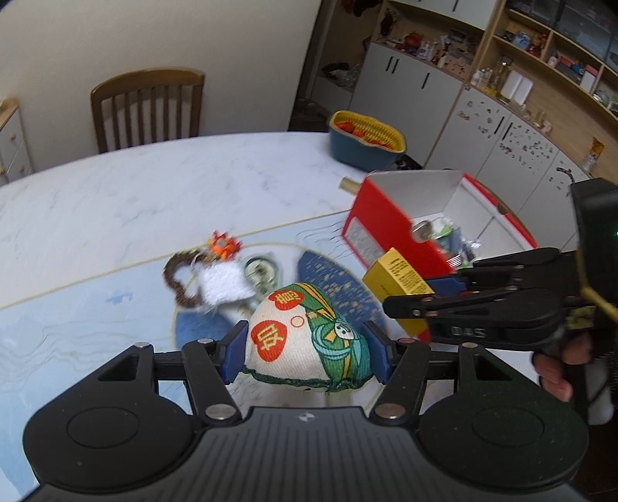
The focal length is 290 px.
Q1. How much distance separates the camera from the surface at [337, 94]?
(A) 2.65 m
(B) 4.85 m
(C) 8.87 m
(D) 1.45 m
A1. (A) 2.65 m

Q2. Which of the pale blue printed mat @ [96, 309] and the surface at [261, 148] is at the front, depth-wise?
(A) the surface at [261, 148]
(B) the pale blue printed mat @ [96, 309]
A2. (B) the pale blue printed mat @ [96, 309]

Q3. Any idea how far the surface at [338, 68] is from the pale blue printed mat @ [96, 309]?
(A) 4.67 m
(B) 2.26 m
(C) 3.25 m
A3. (C) 3.25 m

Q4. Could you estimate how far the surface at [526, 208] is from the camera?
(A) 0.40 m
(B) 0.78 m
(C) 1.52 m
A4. (C) 1.52 m

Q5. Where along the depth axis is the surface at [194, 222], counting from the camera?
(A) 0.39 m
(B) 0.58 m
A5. (A) 0.39 m

